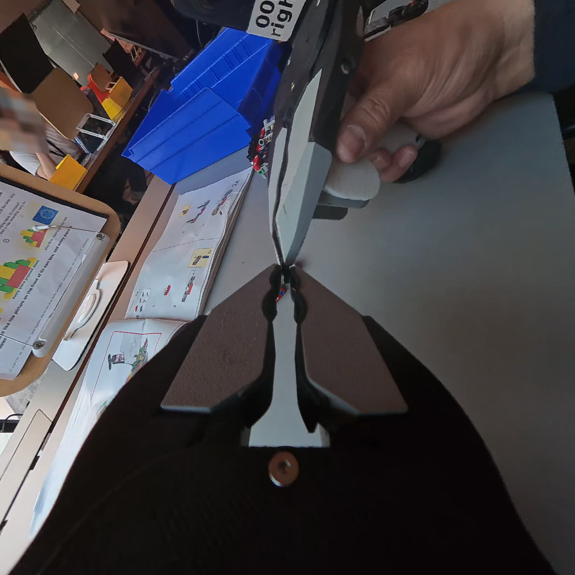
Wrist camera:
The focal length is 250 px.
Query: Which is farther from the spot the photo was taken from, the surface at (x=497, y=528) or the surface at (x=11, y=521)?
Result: The surface at (x=11, y=521) is further.
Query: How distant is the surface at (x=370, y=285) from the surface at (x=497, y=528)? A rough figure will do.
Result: Straight line: 16 cm.
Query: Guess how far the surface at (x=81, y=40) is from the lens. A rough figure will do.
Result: It's roughly 474 cm from the lens.
